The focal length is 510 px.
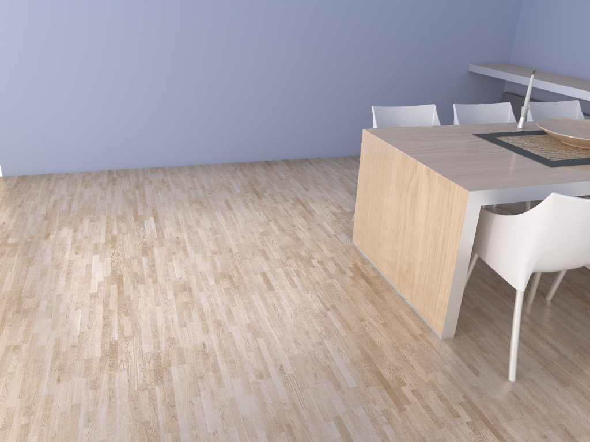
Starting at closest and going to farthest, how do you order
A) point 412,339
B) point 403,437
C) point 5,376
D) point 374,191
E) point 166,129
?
1. point 403,437
2. point 5,376
3. point 412,339
4. point 374,191
5. point 166,129

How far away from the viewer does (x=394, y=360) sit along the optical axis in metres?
2.17

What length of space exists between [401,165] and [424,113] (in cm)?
90

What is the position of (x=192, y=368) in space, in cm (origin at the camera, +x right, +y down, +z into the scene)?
(-42, 60, 208)

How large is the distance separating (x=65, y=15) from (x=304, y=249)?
8.07 feet

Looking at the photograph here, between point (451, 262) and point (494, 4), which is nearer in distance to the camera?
point (451, 262)

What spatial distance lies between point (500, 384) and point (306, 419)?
817mm

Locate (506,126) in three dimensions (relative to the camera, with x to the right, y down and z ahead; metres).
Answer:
(1.26, -0.56, 3.06)

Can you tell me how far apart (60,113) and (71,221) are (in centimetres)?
112

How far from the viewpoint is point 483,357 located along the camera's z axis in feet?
7.26

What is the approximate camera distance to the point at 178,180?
4068 millimetres

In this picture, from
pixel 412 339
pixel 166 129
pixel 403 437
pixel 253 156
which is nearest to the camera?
pixel 403 437

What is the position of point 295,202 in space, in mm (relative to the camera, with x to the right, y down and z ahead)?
(6, -137, 3741)

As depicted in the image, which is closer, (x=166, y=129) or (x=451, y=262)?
(x=451, y=262)

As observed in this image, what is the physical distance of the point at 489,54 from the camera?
4875 millimetres

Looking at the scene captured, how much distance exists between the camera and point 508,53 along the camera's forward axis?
16.2ft

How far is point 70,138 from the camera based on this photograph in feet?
13.2

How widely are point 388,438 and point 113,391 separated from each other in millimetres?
1033

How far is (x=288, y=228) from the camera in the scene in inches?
131

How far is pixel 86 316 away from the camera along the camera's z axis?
2366 millimetres

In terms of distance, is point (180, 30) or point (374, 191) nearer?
point (374, 191)

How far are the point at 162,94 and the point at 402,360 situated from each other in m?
2.95

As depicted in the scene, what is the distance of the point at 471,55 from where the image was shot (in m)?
4.82
